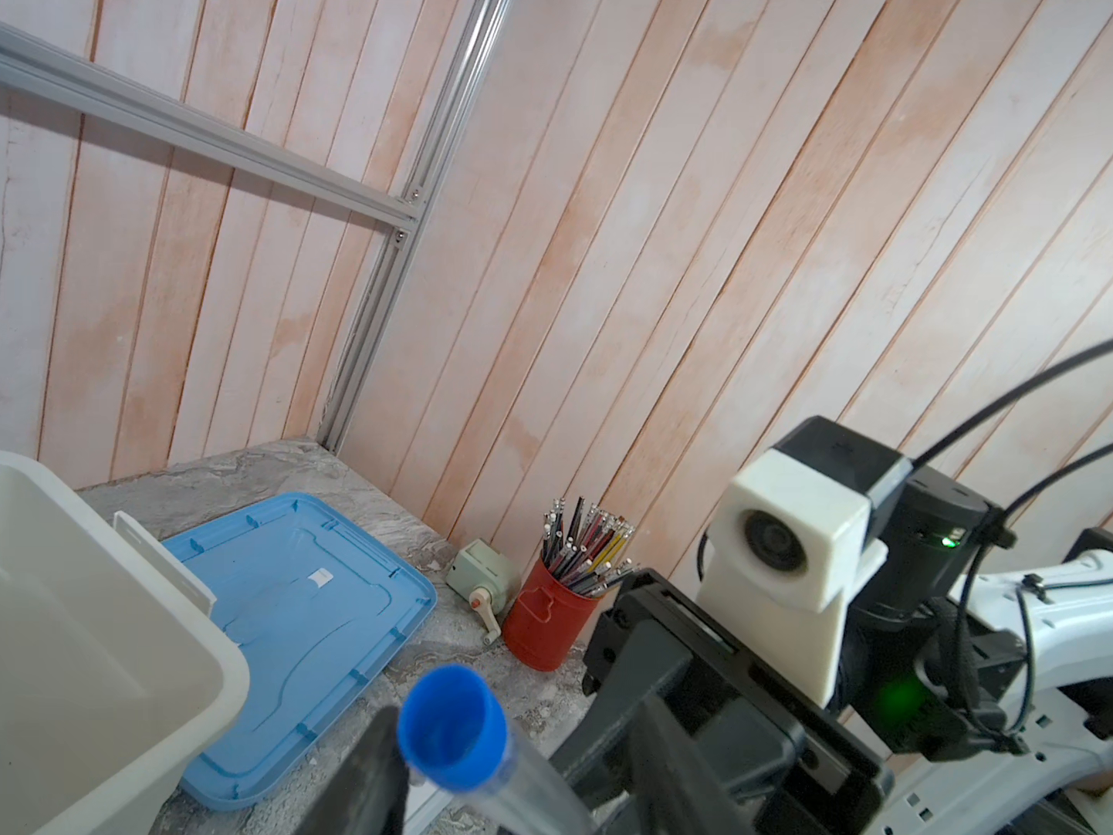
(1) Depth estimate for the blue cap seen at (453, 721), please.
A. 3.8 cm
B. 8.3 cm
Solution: B. 8.3 cm
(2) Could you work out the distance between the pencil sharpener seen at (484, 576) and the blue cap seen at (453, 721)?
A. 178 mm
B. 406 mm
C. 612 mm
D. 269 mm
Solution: C. 612 mm
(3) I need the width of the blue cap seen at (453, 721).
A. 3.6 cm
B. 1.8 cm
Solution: B. 1.8 cm
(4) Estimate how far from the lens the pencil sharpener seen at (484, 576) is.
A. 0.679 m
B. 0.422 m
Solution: A. 0.679 m
